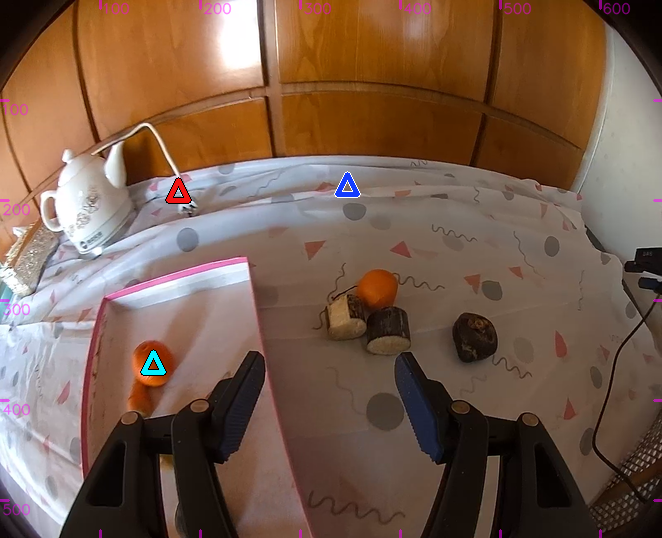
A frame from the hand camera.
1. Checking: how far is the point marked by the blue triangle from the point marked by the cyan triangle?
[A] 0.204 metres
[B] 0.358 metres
B
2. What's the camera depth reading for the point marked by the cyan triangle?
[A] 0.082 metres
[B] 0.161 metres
B
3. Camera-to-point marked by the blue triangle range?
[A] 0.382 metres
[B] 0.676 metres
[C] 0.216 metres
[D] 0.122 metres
A
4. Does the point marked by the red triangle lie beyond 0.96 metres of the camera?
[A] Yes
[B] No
B
